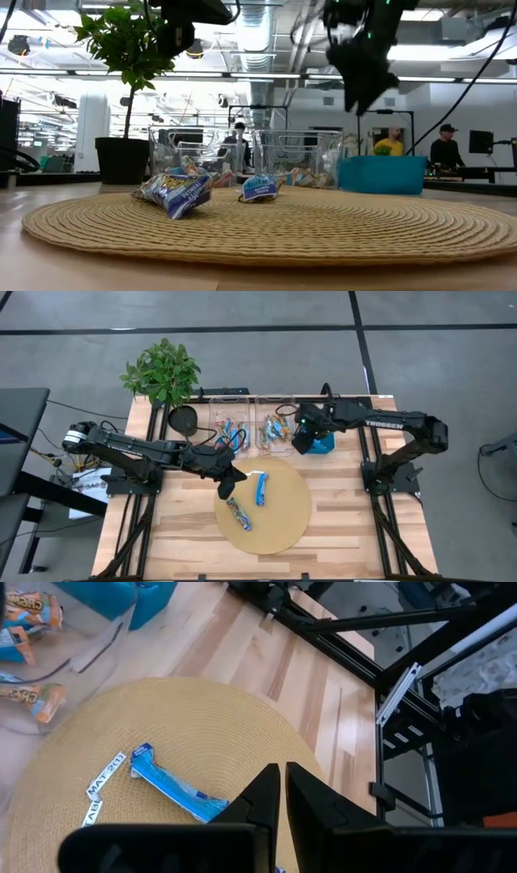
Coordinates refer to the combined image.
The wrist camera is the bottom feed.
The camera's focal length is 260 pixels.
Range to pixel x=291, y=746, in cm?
approx. 41.5 centimetres
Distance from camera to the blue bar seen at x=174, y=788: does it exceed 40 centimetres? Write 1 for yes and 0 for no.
0
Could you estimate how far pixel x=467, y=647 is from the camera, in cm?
approx. 263.1 centimetres
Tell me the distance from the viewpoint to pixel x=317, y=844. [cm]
approx. 6.7 centimetres
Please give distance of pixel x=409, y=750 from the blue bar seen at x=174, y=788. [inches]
approx. 27.7 inches
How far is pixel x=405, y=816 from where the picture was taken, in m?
approx. 1.829 metres
